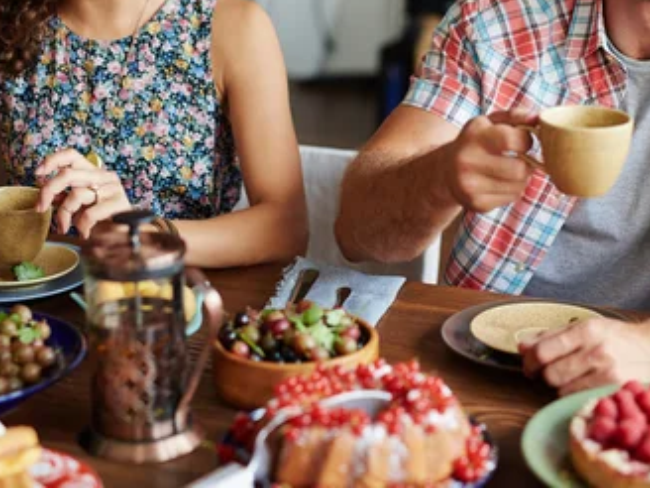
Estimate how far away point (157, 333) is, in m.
1.150
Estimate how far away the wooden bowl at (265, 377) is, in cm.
121.7
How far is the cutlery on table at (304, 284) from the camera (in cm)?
153.6
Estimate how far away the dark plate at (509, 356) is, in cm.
135.4
